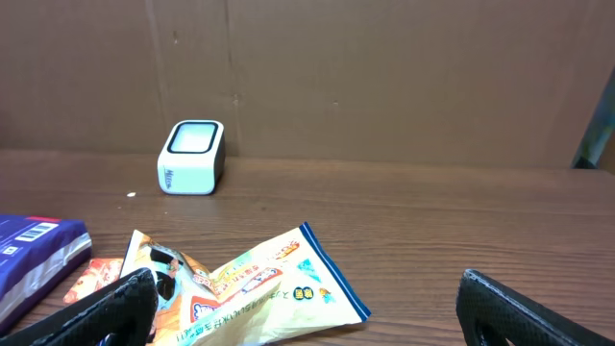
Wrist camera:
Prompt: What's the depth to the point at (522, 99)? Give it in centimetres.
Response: That's 56.4 cm.

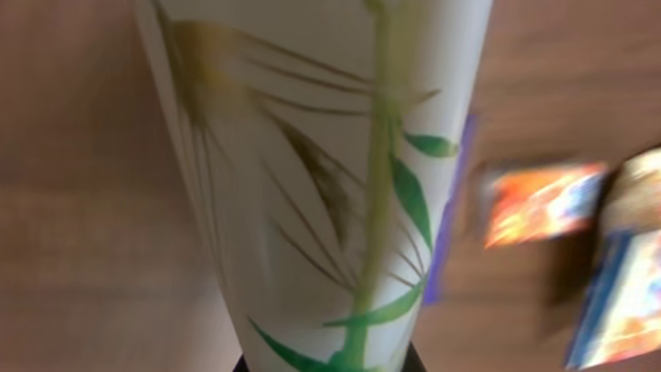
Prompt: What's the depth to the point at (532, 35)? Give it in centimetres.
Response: That's 28.4 cm.

